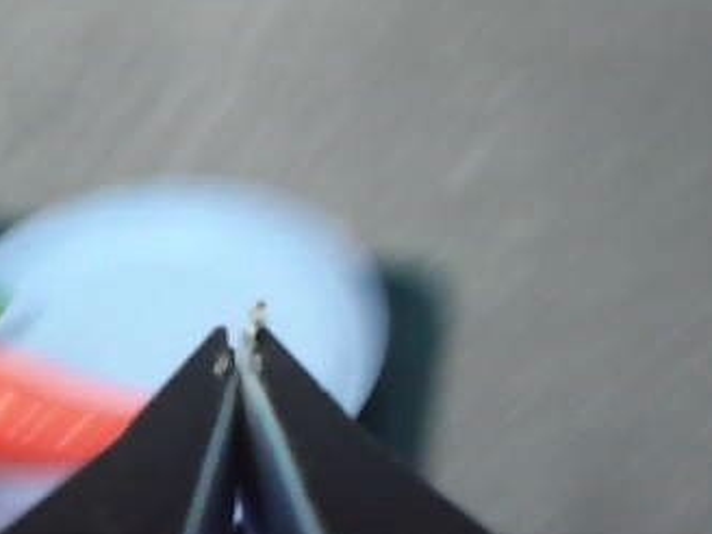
How far does the spot at (x=496, y=61) lie from the point of view of this shot? Round it. Tell me briefly. 63 cm or so.
i need the depth for the spot at (x=285, y=298)
Round it. Tell me briefly. 44 cm, roughly.
The spot at (x=498, y=66) vs the spot at (x=122, y=380), which is nearer the lens? Tell me briefly. the spot at (x=122, y=380)
Give me the depth of the spot at (x=502, y=448). Round it. Answer in a sentence. Its depth is about 40 cm.
Report the depth value at the spot at (x=87, y=85). Round it. Tell me briefly. Looks like 62 cm.
